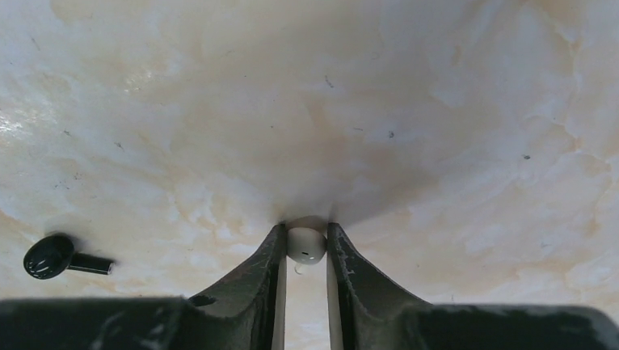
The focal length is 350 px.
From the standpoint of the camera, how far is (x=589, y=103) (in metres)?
0.115

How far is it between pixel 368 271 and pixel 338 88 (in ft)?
0.180

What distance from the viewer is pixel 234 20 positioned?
0.093m

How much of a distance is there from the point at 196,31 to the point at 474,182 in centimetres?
11.2

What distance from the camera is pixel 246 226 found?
0.483 feet

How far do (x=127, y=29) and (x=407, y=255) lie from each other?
0.144 meters

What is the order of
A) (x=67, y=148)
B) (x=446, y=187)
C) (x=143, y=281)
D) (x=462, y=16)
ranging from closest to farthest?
1. (x=462, y=16)
2. (x=67, y=148)
3. (x=446, y=187)
4. (x=143, y=281)

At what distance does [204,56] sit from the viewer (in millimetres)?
99

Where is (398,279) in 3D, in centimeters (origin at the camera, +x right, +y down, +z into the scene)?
(4.7, 5.5, 18.1)

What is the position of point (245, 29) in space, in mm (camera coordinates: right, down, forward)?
(-17, -39, 94)

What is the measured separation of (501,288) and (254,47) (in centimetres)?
18.5

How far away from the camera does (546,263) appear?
0.585ft

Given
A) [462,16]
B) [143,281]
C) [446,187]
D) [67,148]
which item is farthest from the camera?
[143,281]

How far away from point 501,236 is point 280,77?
0.419ft

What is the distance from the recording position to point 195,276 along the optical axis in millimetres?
169

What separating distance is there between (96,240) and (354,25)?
0.134 m

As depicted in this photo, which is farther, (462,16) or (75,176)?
(75,176)

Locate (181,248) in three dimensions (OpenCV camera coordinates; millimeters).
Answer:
(-56, 33, 155)

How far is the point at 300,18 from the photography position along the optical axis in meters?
0.093

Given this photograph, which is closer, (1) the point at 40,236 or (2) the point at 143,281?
(1) the point at 40,236

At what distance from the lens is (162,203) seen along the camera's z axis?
13.6 cm

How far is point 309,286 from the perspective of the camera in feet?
0.592

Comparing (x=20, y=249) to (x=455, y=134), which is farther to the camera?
(x=20, y=249)
